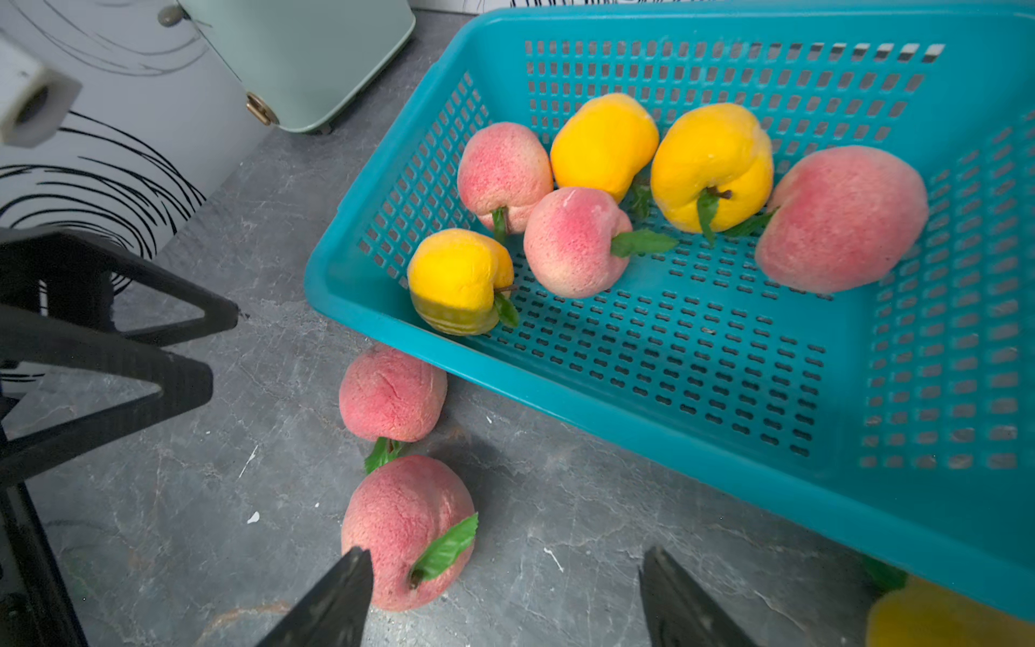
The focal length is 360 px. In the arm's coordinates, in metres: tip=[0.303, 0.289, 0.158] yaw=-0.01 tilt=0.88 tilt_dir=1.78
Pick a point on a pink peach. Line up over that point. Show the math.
Pink peach: pixel (849, 198)
Spot straight below the gripper: (572, 502)
Gap right in the image: about 0.161 m
Gap up in the image: about 0.141 m
Image right, in the arm's axes = (cos(yaw), sin(yaw)) = (cos(-0.01), sin(-0.01)) = (1.000, -0.010)
Image up, in the arm's axes = (-sin(yaw), cos(yaw)) = (0.010, 1.000)
Move = gap right * image right + gap up * image up = 0.161 * (1.000, -0.010) + 0.141 * (0.010, 1.000) = (0.162, 0.139) m
Target = tip + move = (0.303, 0.289) + (0.162, 0.139) = (0.465, 0.428) m
Length of the move = sqrt(0.162^2 + 0.139^2) = 0.213 m
Already lined up (within 0.02 m)? 0.213 >= 0.02, so no
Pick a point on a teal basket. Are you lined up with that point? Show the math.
Teal basket: pixel (849, 407)
Spot straight below the gripper: (572, 502)
Gap right in the image: about 0.163 m
Gap up in the image: about 0.049 m
Image right, in the arm's axes = (cos(yaw), sin(yaw)) = (cos(-0.01), sin(-0.01)) = (1.000, -0.010)
Image up, in the arm's axes = (-sin(yaw), cos(yaw)) = (0.010, 1.000)
Move = gap right * image right + gap up * image up = 0.163 * (1.000, -0.010) + 0.049 * (0.010, 1.000) = (0.163, 0.047) m
Target = tip + move = (0.303, 0.289) + (0.163, 0.047) = (0.466, 0.336) m
Length of the move = sqrt(0.163^2 + 0.047^2) = 0.170 m
Lined up (within 0.02 m)? 0.170 >= 0.02, so no
